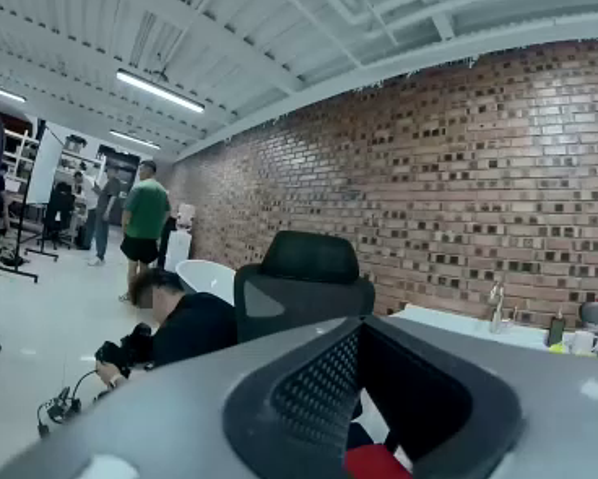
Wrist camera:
Please report the distance between the lens and the surface at (239, 146). [m] Number only.
3.28
If I'm looking through this camera, how far away is the surface at (251, 46)? [m] Number only.
2.05
I'd like to know how much farther the surface at (436, 41) is than the surface at (571, 125) from where the camera is. [m] Number only.
0.72
depth from camera for the surface at (356, 117)
[m] Number only.
1.76
Would you say the surface at (216, 57) is behind the surface at (200, 12), depth-wise, from the camera's view?
Yes
Report the point-to-point distance between the surface at (251, 46) and the surface at (200, 12). [m] Number only.
0.60
